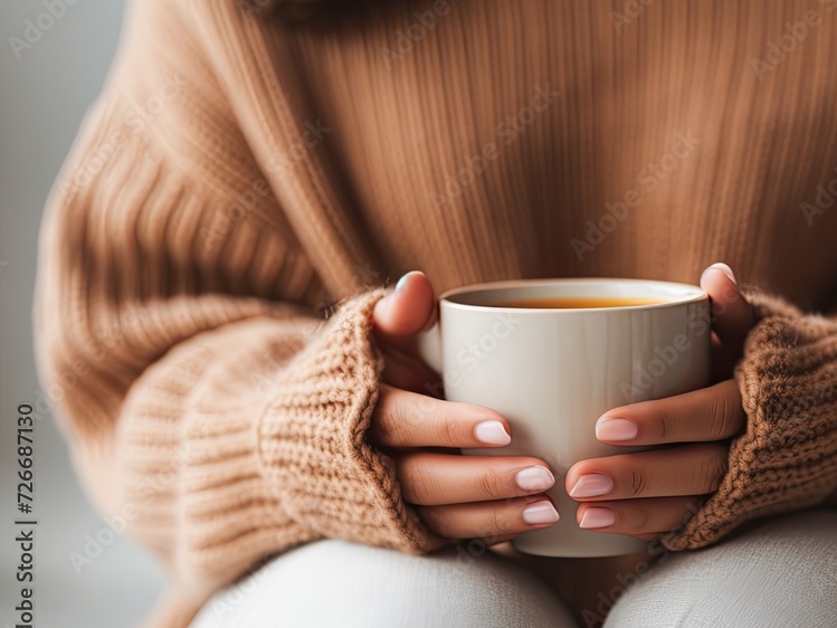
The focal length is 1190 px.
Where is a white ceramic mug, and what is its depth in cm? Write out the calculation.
Pixel: (569, 374)
Endpoints: (466, 450), (707, 310)
Size in pixels = sqrt((707 - 466)**2 + (450 - 310)**2) = 279 px
Physical size ~ 8.9 cm
Distance = focal length * physical size / size in pixels = 1190 * 8.9 / 279 = 38.0 cm
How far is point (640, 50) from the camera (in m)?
0.547
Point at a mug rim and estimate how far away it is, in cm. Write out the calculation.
Pixel: (572, 282)
Endpoints: (438, 297), (704, 293)
Size in pixels = sqrt((704 - 438)**2 + (297 - 293)**2) = 266 px
Physical size ~ 9.3 cm
Distance = focal length * physical size / size in pixels = 1190 * 9.3 / 266 = 41.6 cm
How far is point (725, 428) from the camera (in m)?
0.392
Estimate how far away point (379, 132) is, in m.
0.553
